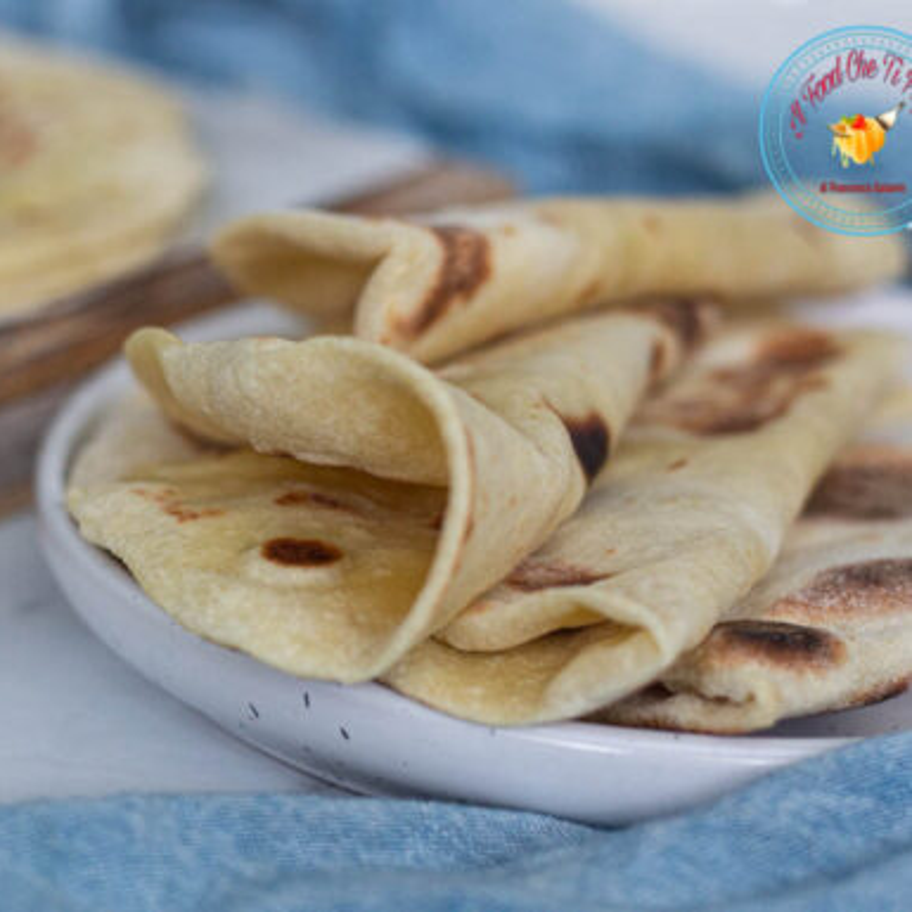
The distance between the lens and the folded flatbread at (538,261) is 52.3 cm.
